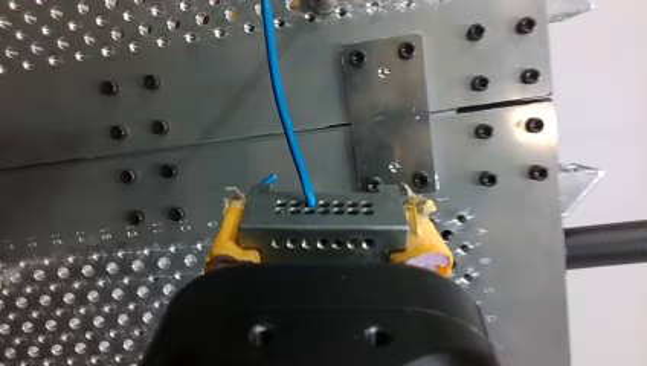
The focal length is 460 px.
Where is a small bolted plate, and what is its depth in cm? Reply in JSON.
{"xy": [389, 115], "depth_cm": 31.4}
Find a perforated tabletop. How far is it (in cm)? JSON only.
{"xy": [77, 189], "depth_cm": 34.8}
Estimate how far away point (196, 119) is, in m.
0.34
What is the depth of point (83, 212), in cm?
34.9
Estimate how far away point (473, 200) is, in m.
0.32
